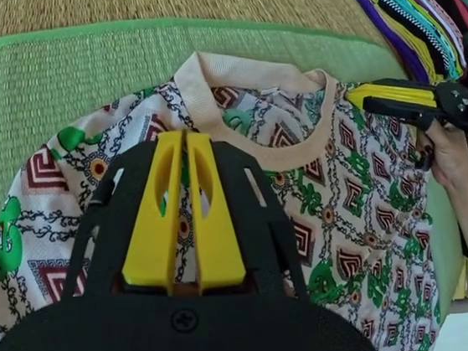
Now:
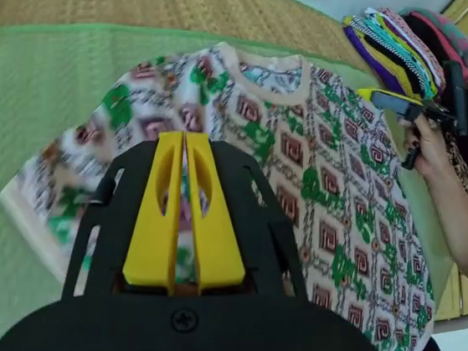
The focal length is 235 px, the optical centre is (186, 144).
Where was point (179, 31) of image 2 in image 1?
[123, 22]
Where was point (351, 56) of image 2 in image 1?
[364, 27]
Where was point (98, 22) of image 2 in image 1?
[3, 35]
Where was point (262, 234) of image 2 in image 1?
on the gripper
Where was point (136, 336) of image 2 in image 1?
on the gripper
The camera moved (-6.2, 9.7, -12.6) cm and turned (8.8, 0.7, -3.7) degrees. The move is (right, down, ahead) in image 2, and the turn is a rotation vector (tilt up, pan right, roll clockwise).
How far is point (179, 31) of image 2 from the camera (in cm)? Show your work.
In image 1: (123, 22)
Lens distortion: too large to triangulate
Depth: about 40.6 cm
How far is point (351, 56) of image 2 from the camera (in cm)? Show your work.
In image 1: (364, 27)
Lens distortion: too large to triangulate
Depth: about 74.3 cm
